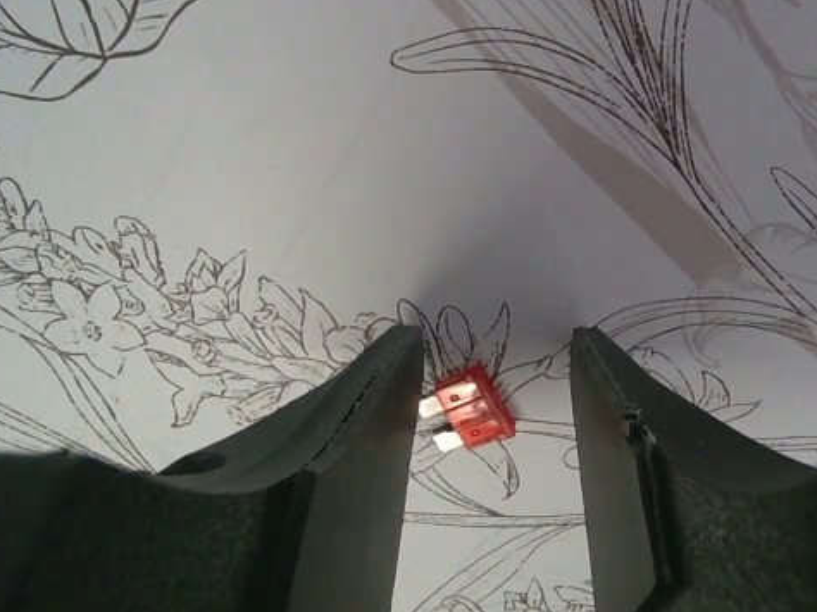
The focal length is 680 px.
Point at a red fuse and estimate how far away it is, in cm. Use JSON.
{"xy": [469, 399], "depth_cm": 15.4}
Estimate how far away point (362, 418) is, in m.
0.091
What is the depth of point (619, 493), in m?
0.091
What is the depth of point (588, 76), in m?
0.136
